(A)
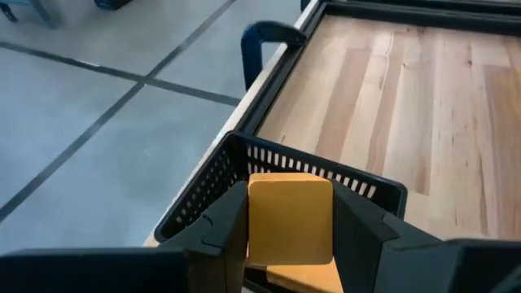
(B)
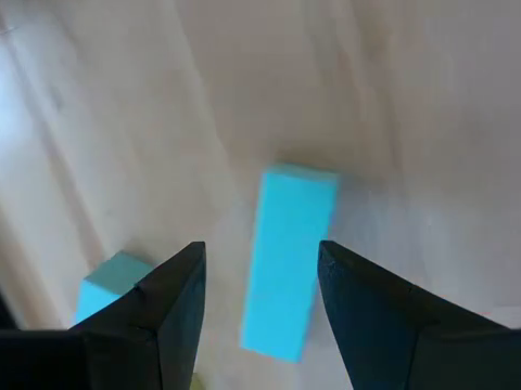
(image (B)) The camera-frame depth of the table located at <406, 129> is 0.136 meters.
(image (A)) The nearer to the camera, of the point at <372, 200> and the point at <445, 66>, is the point at <372, 200>.
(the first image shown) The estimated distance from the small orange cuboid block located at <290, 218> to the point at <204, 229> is 0.036 meters.
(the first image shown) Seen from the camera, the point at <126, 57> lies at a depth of 2.278 meters.
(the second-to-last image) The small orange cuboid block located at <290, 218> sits 0.092 meters from the camera.
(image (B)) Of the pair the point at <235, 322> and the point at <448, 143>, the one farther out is the point at <235, 322>.
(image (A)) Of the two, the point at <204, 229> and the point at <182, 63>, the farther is the point at <182, 63>.
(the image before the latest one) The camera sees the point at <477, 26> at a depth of 0.415 meters.
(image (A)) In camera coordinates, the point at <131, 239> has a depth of 1.180 meters.
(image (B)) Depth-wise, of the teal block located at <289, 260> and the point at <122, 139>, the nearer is the teal block located at <289, 260>.
